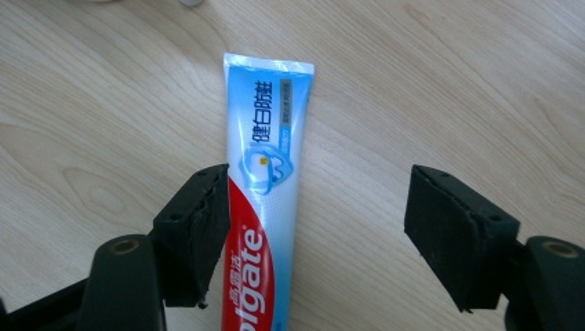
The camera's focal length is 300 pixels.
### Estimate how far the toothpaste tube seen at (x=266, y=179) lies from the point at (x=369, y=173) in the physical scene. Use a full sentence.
The segment joining the point at (x=369, y=173) and the toothpaste tube seen at (x=266, y=179) has a length of 2.9 in.

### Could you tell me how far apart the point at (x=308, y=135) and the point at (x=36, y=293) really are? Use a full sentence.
Measured point to point, the point at (x=308, y=135) and the point at (x=36, y=293) are 7.7 in apart.

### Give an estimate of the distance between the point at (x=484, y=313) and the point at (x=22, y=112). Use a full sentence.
Measured in 3D, the distance from the point at (x=484, y=313) to the point at (x=22, y=112) is 13.1 in.

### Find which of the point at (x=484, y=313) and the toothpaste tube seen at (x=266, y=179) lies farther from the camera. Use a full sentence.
Checking the point at (x=484, y=313) against the toothpaste tube seen at (x=266, y=179), the farther from the camera turns out to be the point at (x=484, y=313).

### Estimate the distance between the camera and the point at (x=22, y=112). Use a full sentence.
The distance between the lens and the point at (x=22, y=112) is 7.3 in.

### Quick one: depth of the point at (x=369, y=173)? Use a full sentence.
The depth of the point at (x=369, y=173) is 8.0 in.

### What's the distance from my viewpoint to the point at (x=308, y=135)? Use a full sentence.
Looking through the camera, the point at (x=308, y=135) is about 7.9 in away.

